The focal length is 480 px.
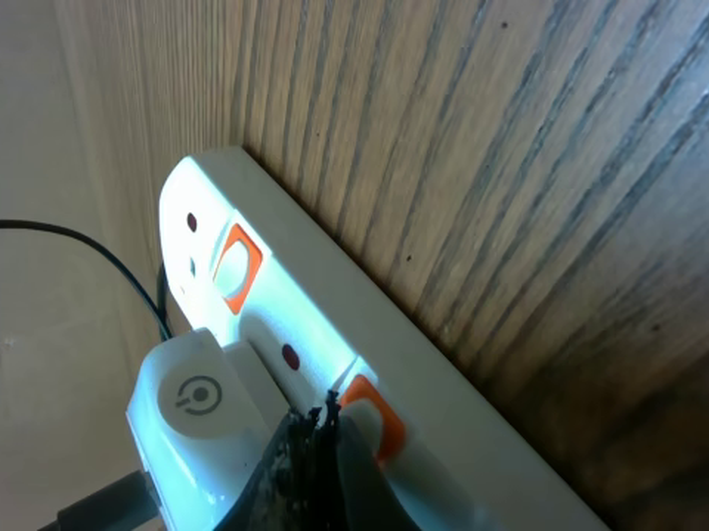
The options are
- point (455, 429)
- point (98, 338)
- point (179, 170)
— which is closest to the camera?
point (455, 429)

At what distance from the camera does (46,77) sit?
33.7 cm

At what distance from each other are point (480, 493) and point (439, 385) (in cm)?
2.2

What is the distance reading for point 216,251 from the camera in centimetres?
13.4

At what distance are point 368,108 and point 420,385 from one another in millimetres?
60

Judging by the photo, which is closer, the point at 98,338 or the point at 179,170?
the point at 179,170

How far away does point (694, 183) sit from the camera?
6.2 cm

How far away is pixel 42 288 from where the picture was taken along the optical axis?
1.508ft

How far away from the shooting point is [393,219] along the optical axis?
108 millimetres

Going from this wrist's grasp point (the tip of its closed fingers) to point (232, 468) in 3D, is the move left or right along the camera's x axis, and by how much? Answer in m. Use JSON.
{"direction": "left", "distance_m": 0.018}

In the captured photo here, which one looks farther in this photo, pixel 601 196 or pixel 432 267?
pixel 432 267

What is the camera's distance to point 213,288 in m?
0.140

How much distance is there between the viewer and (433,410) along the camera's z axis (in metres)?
0.096

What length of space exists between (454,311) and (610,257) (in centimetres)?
3.5

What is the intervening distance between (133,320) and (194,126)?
31.0 cm

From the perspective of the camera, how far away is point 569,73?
70mm

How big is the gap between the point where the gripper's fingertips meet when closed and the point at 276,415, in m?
0.021

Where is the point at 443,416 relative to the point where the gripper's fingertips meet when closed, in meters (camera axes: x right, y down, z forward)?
(0.023, -0.005, 0.001)

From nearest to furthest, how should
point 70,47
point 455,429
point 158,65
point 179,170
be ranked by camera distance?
point 455,429 < point 179,170 < point 158,65 < point 70,47

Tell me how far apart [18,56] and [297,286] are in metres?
0.338

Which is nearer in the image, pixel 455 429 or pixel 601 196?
pixel 601 196

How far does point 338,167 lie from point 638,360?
0.244 ft

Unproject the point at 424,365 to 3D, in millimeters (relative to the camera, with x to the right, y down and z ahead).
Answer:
(15, 21, 104)

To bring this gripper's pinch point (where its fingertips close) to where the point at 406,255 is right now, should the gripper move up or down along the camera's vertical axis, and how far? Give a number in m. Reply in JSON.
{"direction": "up", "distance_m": 0.037}

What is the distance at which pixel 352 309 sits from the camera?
111mm

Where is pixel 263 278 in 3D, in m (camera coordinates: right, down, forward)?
(-0.023, 0.003, 0.121)

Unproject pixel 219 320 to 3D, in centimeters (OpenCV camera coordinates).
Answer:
(-4.1, 1.7, 14.3)
